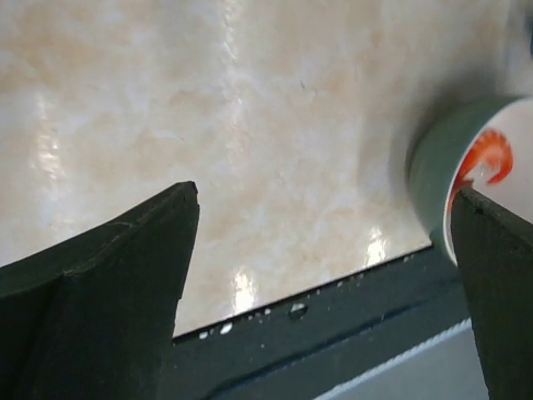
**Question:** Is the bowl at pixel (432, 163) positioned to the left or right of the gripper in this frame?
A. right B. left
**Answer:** A

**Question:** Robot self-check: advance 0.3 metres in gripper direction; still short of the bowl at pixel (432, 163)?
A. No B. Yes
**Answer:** A

